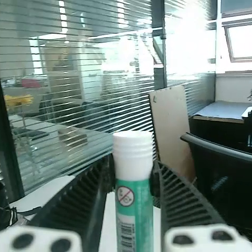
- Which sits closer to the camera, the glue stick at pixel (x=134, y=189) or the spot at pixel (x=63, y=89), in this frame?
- That would be the glue stick at pixel (x=134, y=189).
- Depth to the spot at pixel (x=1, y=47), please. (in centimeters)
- It's roughly 69.1 cm from the lens.
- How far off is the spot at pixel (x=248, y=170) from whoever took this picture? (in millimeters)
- That's 565 mm.
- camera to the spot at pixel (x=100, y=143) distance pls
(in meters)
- Roughly 1.073 m.
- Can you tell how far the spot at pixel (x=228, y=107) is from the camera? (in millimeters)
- The camera is 1806 mm from the spot at pixel (x=228, y=107).
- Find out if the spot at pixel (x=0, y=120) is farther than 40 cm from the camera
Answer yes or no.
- yes
